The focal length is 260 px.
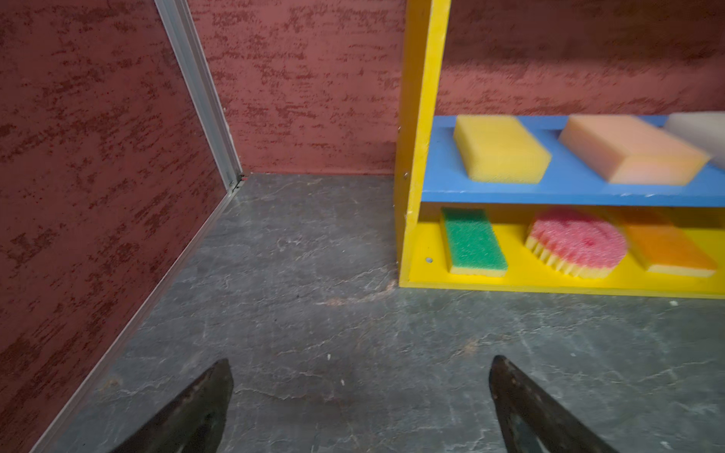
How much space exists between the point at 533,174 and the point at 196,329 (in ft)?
1.32

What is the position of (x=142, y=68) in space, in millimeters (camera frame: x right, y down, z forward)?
(-325, -218, 376)

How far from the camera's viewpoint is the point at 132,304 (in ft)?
1.22

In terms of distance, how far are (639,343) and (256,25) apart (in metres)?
0.67

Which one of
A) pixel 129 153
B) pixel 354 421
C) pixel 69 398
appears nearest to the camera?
pixel 354 421

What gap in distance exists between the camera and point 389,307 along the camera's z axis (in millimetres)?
325

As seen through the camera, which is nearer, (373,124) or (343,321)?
(343,321)

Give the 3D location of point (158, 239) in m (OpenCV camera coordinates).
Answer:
(-0.330, 0.020, 0.414)

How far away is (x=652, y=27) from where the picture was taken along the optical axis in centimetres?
40.4

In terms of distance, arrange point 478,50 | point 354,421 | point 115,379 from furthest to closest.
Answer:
point 478,50, point 115,379, point 354,421

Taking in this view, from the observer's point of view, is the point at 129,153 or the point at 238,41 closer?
the point at 129,153

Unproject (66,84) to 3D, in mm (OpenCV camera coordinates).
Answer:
(-332, -149, 285)

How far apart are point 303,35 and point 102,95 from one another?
11.63 inches

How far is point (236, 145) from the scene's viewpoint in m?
0.57

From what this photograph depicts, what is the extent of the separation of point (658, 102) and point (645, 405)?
50.5 cm

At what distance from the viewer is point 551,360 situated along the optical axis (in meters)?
0.28

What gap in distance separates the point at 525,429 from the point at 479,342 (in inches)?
9.23

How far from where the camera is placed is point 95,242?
319mm

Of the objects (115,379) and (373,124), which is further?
(373,124)

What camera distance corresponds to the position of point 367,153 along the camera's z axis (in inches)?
22.12

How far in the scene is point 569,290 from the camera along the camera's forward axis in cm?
33.3

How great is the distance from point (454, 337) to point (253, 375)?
222 mm

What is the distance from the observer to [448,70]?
45.4 centimetres
